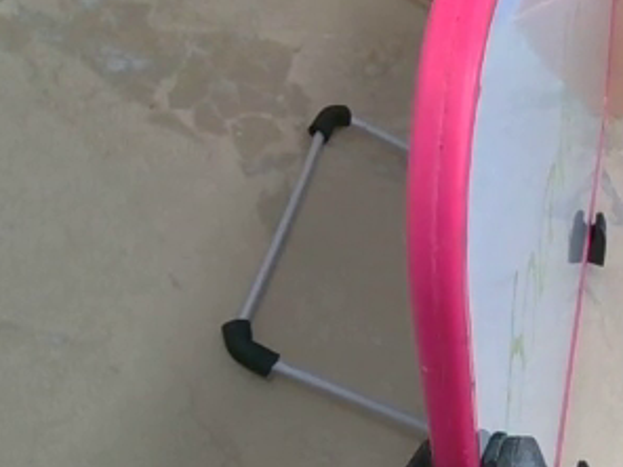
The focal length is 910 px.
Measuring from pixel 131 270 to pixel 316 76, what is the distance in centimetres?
15.9

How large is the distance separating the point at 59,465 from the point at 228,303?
0.305 feet

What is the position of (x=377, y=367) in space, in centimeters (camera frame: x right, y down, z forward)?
(2.9, 5.8, 39.6)

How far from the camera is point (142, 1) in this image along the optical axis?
450mm

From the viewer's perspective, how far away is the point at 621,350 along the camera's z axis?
0.479m

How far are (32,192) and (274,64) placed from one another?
0.480 ft

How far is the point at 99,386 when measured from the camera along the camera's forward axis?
33.9 centimetres

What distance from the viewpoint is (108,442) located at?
32.9 centimetres

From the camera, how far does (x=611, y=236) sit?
0.523 m

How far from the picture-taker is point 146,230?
38.2 centimetres

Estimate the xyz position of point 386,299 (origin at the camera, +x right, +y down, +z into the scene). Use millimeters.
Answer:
(35, 30, 419)

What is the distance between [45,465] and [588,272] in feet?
1.000

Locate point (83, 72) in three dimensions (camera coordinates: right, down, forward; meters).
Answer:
(-0.090, -0.065, 0.412)

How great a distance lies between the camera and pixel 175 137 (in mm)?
415

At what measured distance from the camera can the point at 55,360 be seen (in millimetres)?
337

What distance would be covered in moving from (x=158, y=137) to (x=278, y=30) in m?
0.107

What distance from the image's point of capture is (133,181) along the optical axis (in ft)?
1.286
